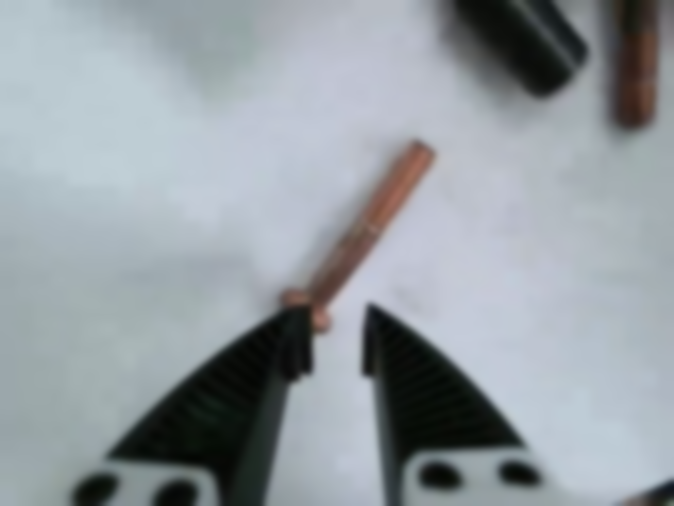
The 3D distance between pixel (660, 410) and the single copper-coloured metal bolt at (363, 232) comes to 16 cm.
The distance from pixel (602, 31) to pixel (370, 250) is 9 cm.
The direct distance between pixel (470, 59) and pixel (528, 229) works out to 6 cm.
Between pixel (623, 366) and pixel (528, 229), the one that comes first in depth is pixel (528, 229).
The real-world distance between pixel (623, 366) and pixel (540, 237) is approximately 7 cm.
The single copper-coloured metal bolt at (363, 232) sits 15 cm from the camera.
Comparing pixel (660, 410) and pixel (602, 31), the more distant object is pixel (660, 410).
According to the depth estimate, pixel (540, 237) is 17 cm from the camera.
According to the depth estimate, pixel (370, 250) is 16 cm from the camera.
